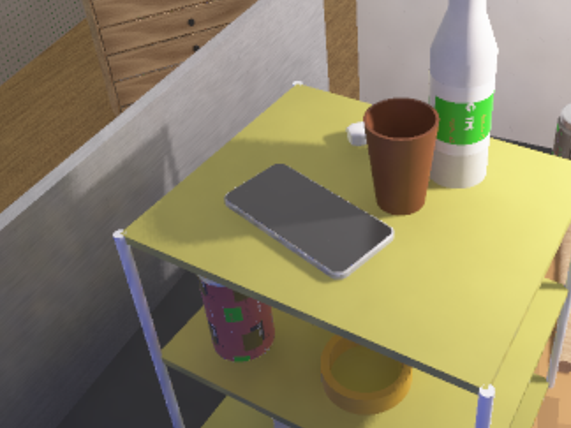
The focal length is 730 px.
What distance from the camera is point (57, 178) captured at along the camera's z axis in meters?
0.866

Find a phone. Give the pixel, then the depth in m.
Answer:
(311, 221), 0.670 m

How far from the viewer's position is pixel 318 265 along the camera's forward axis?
0.630 m

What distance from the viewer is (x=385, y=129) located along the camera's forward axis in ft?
2.195

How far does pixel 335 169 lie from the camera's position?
73.6cm

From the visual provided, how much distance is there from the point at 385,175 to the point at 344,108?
0.644 ft

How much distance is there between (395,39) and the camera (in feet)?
5.139

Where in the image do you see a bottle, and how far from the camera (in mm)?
(464, 73), 611 mm

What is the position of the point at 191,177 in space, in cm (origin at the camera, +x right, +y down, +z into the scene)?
(-9.3, -3.8, 74.9)

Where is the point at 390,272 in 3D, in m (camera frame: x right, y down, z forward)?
(0.090, 0.050, 0.624)

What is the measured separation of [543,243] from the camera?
2.064 feet

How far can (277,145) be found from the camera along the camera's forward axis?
777 millimetres

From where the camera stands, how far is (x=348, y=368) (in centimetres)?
76.8
